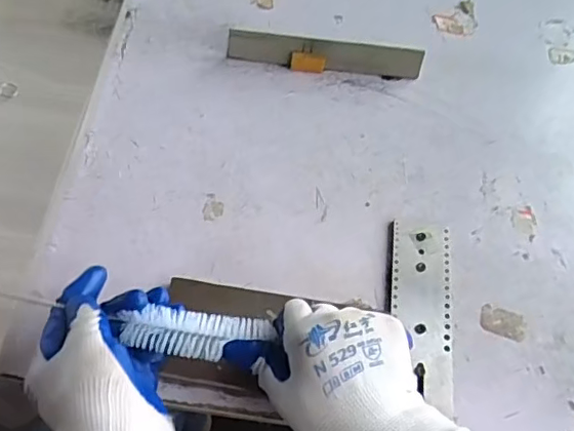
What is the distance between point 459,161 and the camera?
56.8cm

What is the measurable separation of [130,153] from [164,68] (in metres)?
0.113

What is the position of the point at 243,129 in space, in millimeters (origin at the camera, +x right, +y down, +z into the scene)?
(-43, -84, 564)

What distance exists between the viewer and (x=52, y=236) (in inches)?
19.07

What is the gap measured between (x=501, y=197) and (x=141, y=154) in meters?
0.340

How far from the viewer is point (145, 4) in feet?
2.103

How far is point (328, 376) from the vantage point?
14.47 inches

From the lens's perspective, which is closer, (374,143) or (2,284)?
(2,284)

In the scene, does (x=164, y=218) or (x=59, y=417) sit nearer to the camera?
(x=59, y=417)

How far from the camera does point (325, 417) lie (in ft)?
1.198

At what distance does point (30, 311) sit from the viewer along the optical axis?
43.1cm

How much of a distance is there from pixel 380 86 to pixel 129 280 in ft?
1.073

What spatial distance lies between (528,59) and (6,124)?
0.549 metres

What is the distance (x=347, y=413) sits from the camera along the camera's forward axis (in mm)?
363

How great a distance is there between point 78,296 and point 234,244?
0.463 feet

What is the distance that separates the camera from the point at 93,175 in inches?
20.50

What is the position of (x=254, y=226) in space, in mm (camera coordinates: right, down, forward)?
(-29, 10, 514)

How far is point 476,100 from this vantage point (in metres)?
0.612

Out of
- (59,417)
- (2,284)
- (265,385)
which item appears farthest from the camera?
(2,284)

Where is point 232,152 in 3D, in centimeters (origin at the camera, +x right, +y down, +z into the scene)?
(-5.2, -6.0, 54.9)

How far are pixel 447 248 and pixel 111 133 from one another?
0.326 metres

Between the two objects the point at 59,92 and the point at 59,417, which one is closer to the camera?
the point at 59,417

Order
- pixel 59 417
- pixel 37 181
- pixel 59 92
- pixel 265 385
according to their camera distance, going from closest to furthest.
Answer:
pixel 59 417
pixel 265 385
pixel 37 181
pixel 59 92
